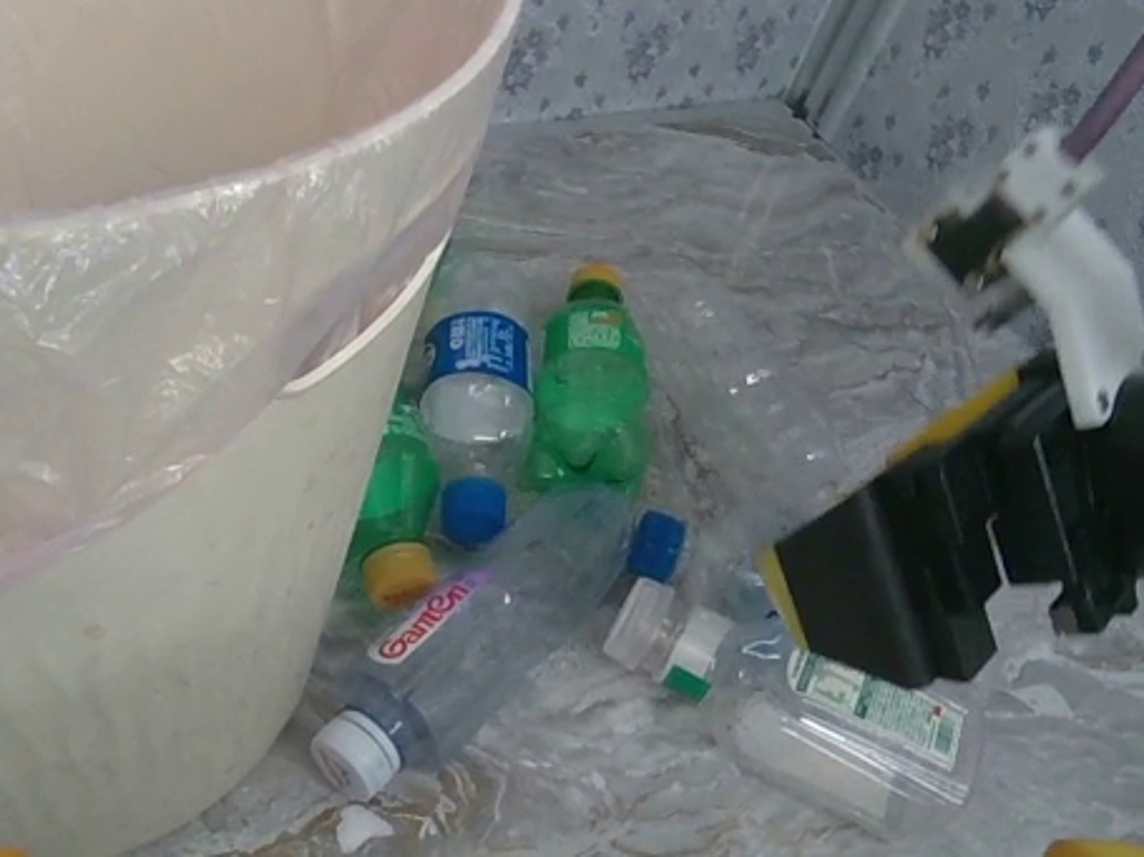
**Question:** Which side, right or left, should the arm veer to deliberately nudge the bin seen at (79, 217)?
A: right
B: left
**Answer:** B: left

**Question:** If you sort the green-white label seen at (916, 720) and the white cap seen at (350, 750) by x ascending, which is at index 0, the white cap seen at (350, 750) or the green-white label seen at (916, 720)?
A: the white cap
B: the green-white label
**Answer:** A: the white cap

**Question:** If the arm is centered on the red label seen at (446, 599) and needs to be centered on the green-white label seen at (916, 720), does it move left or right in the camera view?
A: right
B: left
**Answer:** A: right

